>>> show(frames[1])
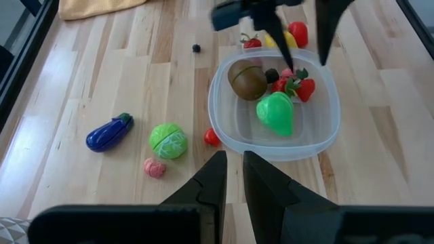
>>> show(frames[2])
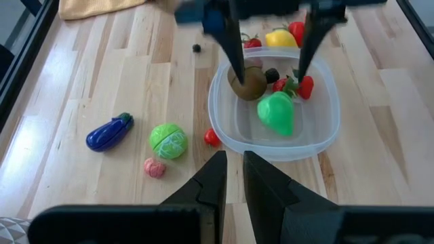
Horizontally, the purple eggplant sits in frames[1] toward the left.
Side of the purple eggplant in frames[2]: left.
